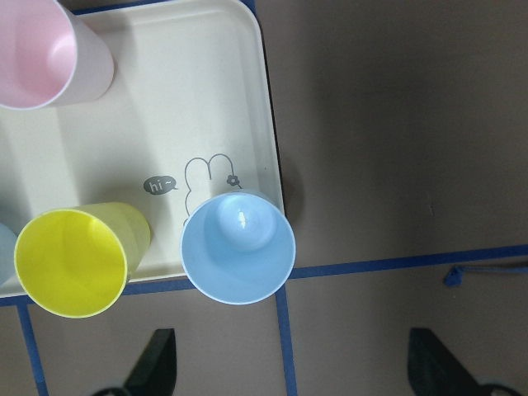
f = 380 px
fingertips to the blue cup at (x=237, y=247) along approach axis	17.6 cm
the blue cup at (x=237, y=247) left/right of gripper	left
